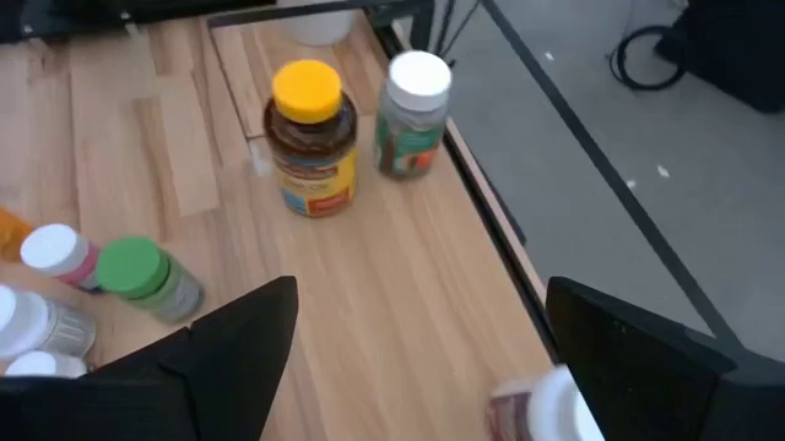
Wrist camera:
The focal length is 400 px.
[request] Would the white bottle seen at (42, 325) be cut away before the middle if you cropped the photo bit by bit from its left side?
[reply] yes
[request] Someone directly in front of the camera, looking back at it, wants to face the white bottle seen at (42, 325). Should they turn left or right?
[reply] right
[request] Trimming the image upward from its lower edge, which of the white bottle seen at (42, 325) or the white cap seen at (421, 75) is the last to be trimmed off?
[reply] the white cap
[request] A scanner reads this picture one horizontal line at a time, beginning with the bottom line. Which of the white cap seen at (421, 75) or the white bottle seen at (42, 325) does it reach first?
[reply] the white bottle
